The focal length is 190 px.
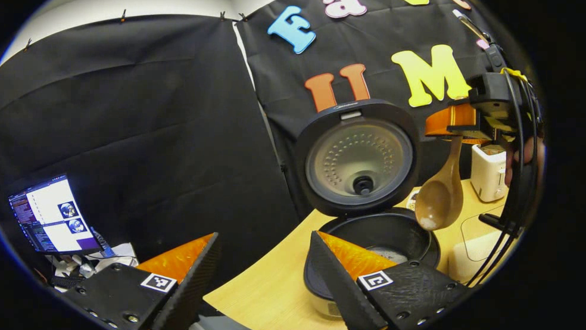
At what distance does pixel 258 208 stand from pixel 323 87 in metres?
0.813

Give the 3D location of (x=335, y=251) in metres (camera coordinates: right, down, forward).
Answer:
(0.030, 0.066, 0.115)

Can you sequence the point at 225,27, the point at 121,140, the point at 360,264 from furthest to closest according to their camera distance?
1. the point at 225,27
2. the point at 121,140
3. the point at 360,264

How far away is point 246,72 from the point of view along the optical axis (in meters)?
0.969

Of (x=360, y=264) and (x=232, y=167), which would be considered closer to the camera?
(x=360, y=264)

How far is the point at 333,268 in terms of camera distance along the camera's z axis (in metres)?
0.096

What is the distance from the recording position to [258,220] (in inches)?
40.99

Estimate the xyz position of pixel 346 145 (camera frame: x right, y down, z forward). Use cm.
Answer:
(8.9, -3.6, 30.3)

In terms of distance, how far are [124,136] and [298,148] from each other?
0.756m

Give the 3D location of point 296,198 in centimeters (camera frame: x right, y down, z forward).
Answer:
(2.3, 23.0, 114.8)

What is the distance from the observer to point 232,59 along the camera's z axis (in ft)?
2.944

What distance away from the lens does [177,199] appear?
744 mm

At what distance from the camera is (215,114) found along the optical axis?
33.83 inches

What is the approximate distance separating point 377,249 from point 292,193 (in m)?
0.833

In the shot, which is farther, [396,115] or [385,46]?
[385,46]

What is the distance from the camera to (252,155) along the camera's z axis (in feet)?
3.325

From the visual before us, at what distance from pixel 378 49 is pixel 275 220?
3.929 feet

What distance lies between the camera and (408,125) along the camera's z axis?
0.243 meters

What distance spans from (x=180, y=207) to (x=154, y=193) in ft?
0.471

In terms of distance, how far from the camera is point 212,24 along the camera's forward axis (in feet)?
2.526

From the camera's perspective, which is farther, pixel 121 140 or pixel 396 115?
pixel 121 140

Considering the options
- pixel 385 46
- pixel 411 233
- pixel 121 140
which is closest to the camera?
pixel 411 233

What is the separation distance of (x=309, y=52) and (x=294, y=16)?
302mm
